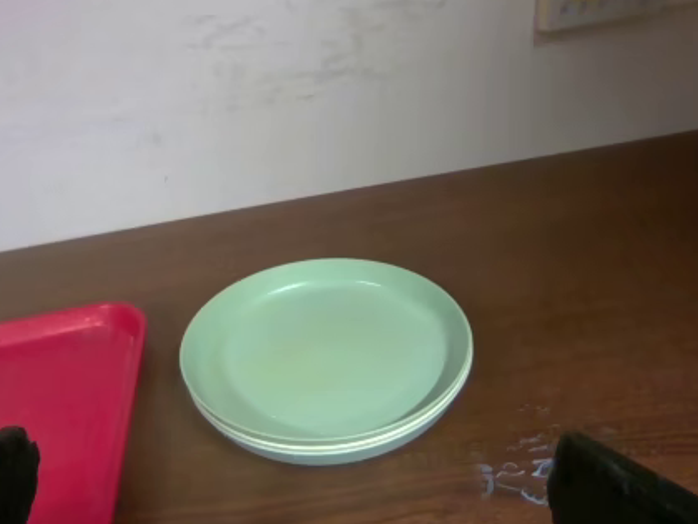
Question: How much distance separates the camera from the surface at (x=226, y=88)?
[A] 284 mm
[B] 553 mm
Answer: [B] 553 mm

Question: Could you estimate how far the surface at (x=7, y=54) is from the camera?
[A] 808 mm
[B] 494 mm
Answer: [B] 494 mm

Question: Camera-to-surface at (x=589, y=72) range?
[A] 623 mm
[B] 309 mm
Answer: [A] 623 mm

